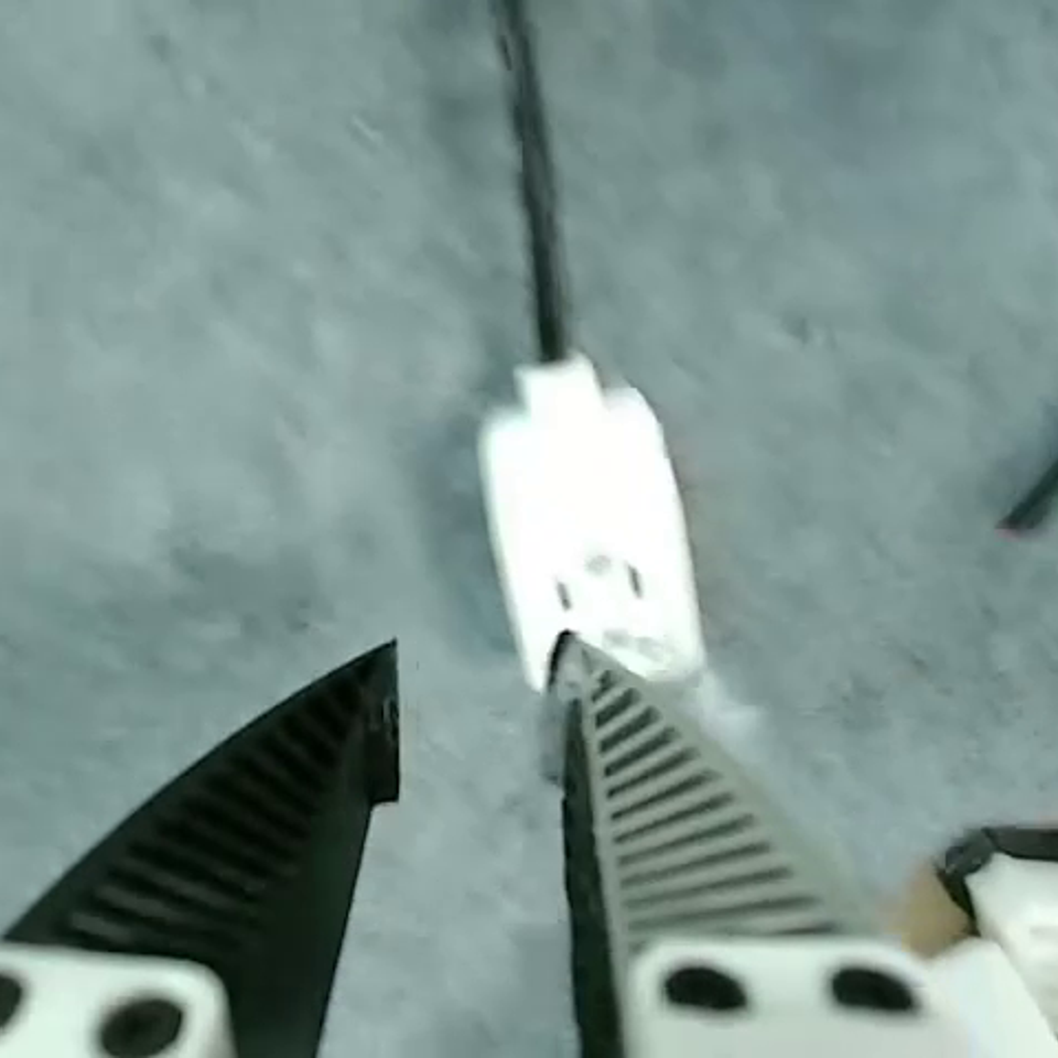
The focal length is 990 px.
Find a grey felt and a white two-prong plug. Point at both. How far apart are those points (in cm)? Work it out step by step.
Grey felt: at (135, 307), depth ≈ 16.5 cm
White two-prong plug: at (591, 545), depth ≈ 16.4 cm
Gap in the image plane ≈ 8.5 cm
Depth gap = 16.5 - 16.4 = 0.1 cm
Distance = √(gap in the image plane² + depth gap²) = √(8.5² + 0.1²) = 8.5 cm
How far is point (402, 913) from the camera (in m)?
0.218
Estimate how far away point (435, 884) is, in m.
0.215
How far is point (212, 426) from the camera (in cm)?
17.3
